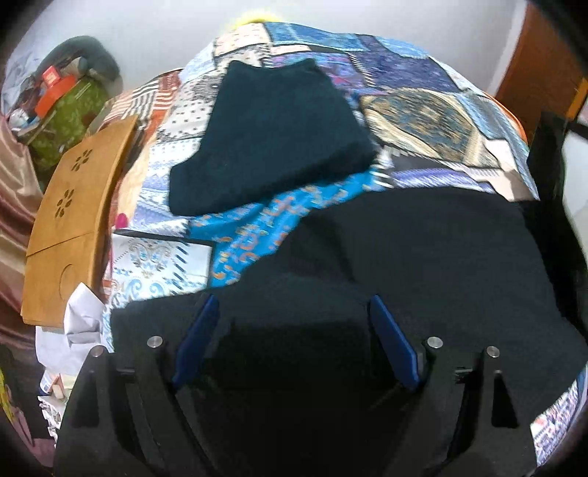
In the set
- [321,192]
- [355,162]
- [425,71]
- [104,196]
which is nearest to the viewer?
[355,162]

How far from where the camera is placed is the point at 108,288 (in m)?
0.269

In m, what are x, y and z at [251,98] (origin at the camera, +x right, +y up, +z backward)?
(-0.070, 0.224, -0.312)

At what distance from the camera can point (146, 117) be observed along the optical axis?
1.622ft

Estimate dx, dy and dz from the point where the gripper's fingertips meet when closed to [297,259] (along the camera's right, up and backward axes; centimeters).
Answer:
(0.2, 1.7, -4.7)

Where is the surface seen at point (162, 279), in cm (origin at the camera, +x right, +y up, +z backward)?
(-14.4, -4.6, -21.5)

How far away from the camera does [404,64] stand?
1.189 feet

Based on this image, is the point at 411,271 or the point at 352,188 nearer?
the point at 411,271

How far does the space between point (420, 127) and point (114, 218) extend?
513 millimetres

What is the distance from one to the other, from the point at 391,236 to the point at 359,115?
0.188 m

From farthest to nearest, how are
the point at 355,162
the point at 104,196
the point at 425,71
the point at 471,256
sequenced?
the point at 425,71 → the point at 104,196 → the point at 355,162 → the point at 471,256

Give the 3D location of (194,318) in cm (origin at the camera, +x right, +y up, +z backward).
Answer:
(-4.3, -3.5, -8.5)

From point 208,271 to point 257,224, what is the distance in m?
0.075

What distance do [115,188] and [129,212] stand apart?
0.667 ft

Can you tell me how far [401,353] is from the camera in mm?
70

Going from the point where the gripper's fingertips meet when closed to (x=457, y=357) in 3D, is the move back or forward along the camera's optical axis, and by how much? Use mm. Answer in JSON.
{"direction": "back", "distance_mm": 73}

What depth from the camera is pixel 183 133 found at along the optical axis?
1.042 ft

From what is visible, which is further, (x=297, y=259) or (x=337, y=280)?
(x=297, y=259)

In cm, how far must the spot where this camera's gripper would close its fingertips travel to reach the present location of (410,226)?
9.3

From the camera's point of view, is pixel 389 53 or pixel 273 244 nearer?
pixel 273 244

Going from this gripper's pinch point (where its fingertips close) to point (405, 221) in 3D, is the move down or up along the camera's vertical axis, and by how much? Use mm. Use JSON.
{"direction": "up", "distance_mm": 46}

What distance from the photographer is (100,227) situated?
28.0 centimetres

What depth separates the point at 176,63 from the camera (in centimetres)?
59.7

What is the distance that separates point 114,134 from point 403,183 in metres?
0.609

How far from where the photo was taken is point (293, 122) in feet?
0.866

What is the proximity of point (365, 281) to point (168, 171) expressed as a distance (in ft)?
0.977

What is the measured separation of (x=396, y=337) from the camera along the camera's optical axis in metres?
0.076
